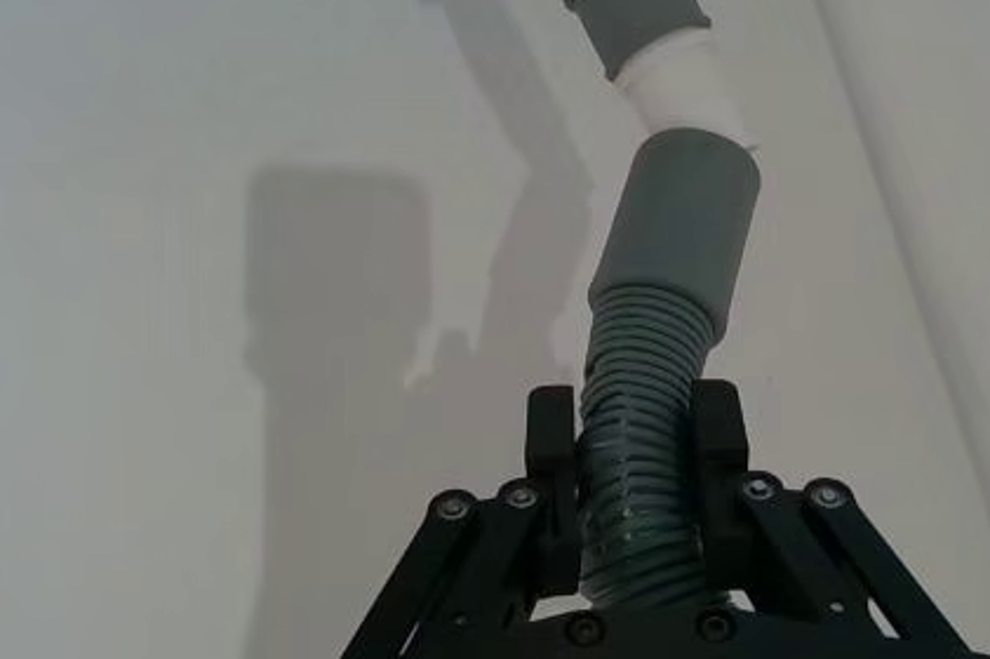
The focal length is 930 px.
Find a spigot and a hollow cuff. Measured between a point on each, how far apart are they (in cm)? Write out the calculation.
Spigot: pixel (687, 85), depth ≈ 18.2 cm
Hollow cuff: pixel (685, 227), depth ≈ 17.1 cm
Difference in the image plane ≈ 2.9 cm
Depth difference = 18.2 - 17.1 = 1.1 cm
Total distance = sqrt(difference in the image plane^2 + depth difference^2) = sqrt(2.9^2 + 1.1^2) = 3.1 cm
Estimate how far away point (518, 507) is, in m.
0.145
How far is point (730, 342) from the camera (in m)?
0.302
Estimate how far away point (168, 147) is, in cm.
23.6
